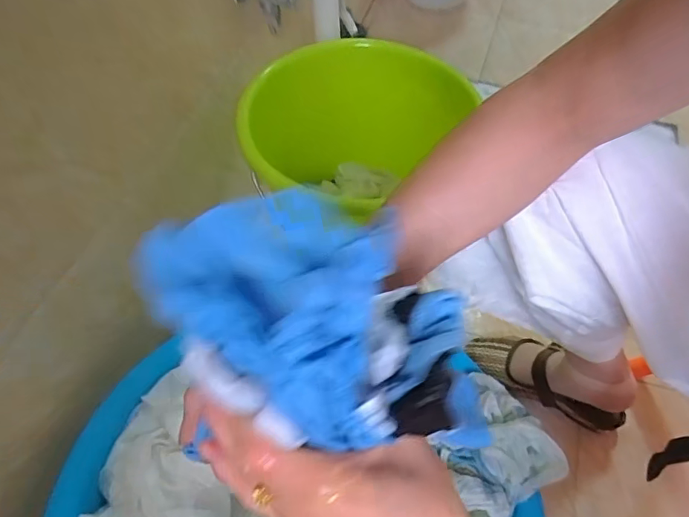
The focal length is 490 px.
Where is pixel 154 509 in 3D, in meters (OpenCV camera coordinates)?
(-0.195, 0.262, 0.528)

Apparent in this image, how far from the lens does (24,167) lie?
1.504ft

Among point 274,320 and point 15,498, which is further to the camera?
point 15,498

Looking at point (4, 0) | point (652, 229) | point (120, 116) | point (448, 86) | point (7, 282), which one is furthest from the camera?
point (448, 86)

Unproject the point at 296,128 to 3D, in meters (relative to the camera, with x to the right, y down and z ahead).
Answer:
(-0.070, -0.199, 0.773)

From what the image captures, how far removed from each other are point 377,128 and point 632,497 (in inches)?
26.76

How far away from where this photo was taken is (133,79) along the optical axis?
56.0 centimetres

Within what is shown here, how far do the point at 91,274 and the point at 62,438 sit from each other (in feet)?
0.68

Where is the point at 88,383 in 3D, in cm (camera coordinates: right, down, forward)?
(-29.5, 14.7, 60.4)

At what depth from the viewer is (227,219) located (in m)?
0.22

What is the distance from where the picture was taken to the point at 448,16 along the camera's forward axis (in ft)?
4.37

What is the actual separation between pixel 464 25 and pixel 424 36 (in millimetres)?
127

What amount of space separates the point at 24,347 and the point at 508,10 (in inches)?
53.59

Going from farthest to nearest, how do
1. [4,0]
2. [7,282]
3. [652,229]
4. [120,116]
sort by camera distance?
[120,116] > [7,282] > [4,0] > [652,229]

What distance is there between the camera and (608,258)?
375 mm

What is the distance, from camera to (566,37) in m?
1.18

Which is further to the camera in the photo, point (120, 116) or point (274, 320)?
point (120, 116)

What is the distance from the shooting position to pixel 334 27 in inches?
41.62

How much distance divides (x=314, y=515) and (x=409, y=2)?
1.30 m

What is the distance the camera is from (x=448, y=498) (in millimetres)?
242

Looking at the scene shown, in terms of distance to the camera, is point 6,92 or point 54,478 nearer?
point 6,92

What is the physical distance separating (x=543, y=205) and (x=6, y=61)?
1.449 ft

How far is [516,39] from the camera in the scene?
46.96 inches
